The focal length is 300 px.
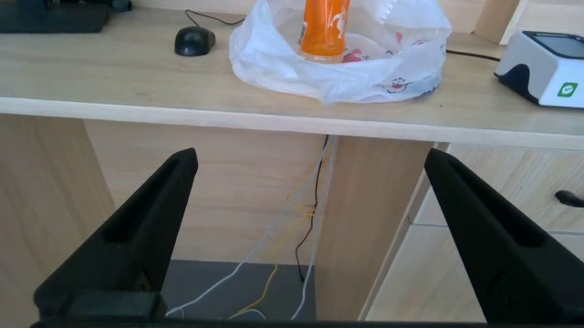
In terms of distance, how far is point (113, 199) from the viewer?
3.375 ft

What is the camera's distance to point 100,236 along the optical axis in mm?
81

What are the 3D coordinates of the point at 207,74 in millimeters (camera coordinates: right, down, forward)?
(-107, -126, 388)

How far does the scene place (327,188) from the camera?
0.937m

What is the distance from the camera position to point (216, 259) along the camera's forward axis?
1226 mm

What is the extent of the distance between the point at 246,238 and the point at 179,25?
785 mm

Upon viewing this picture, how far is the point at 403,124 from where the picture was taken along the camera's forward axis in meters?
0.316

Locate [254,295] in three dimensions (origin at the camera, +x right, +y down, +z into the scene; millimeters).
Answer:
(-134, 468, 1116)

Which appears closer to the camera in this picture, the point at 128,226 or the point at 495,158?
the point at 128,226

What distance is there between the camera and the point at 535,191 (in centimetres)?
38.0

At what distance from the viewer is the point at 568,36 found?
406 millimetres

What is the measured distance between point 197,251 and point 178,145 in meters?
0.513

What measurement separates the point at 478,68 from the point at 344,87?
336mm

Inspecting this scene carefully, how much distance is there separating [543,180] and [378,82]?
26.3 cm

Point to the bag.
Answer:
(366, 55)

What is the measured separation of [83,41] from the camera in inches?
18.30

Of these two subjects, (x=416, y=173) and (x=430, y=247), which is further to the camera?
(x=430, y=247)

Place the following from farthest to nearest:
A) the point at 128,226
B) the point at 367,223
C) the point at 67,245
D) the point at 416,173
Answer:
the point at 67,245, the point at 367,223, the point at 416,173, the point at 128,226
